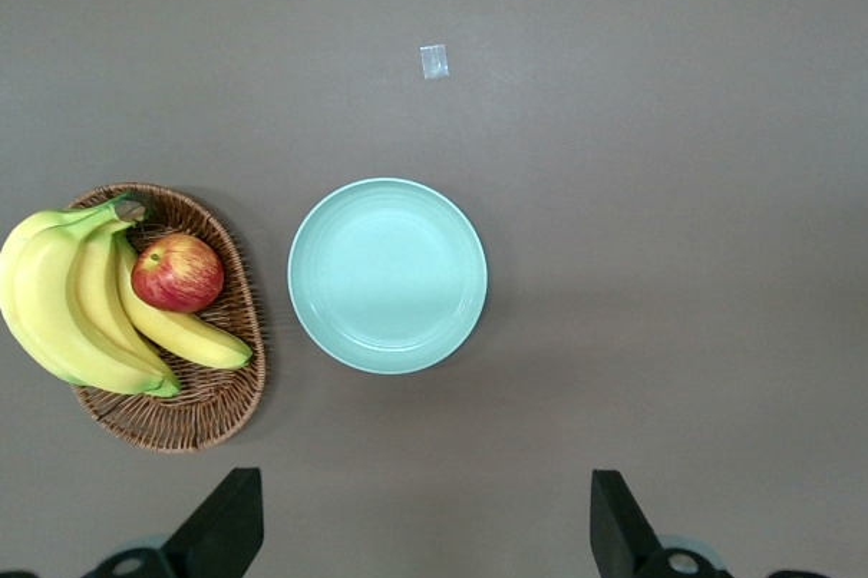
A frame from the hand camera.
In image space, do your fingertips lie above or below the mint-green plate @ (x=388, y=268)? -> Below.
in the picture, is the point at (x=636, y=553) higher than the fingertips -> No.
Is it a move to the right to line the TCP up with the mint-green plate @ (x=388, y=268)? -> no
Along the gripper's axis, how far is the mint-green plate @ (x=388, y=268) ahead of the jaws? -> Approx. 0.411 meters.
